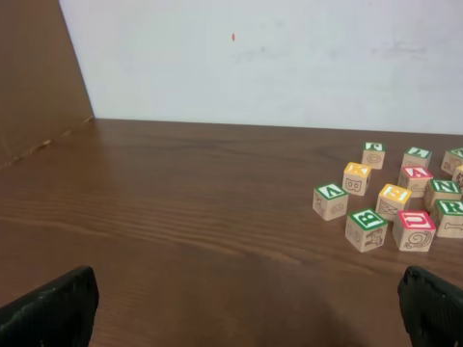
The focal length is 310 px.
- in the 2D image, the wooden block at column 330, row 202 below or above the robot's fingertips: Above
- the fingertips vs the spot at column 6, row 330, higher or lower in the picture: Higher
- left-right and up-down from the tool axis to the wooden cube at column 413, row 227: Right 168 mm, then down 113 mm
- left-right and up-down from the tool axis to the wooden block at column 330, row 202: Right 98 mm, then down 116 mm
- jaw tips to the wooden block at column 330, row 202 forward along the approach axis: 238 mm
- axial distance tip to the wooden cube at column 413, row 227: 185 mm
